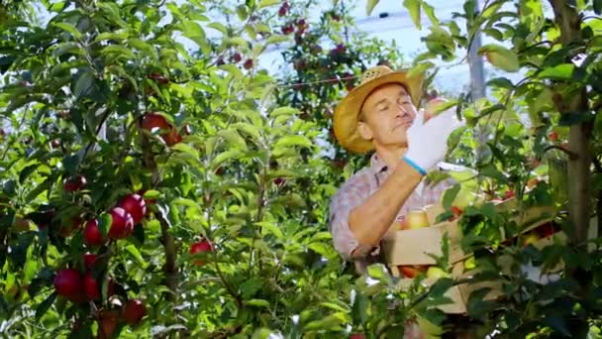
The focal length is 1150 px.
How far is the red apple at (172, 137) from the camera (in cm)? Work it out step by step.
Endpoints: (164, 142), (180, 134)
True span ≈ 3.3 cm
Apparent span = sqrt((180 - 164)^2 + (142 - 134)^2) = 18 px
Distance = focal length * true span / apparent span = 1150 * 3.3 / 18 = 210.8 cm
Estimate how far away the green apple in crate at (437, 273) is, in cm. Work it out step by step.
Endpoints: (426, 273), (448, 273)
True span ≈ 3.1 cm
Apparent span = 448 - 426 = 22 px
Distance = focal length * true span / apparent span = 1150 * 3.1 / 22 = 162.0 cm
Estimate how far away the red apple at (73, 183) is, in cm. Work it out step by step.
Endpoints: (63, 187), (86, 180)
True span ≈ 4.6 cm
Apparent span = sqrt((86 - 63)^2 + (187 - 180)^2) = 24 px
Distance = focal length * true span / apparent span = 1150 * 4.6 / 24 = 220.4 cm
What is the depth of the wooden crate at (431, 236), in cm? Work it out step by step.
Endpoints: (385, 236), (549, 220)
True span ≈ 23.2 cm
Apparent span = sqrt((549 - 385)^2 + (236 - 220)^2) = 165 px
Distance = focal length * true span / apparent span = 1150 * 23.2 / 165 = 161.7 cm
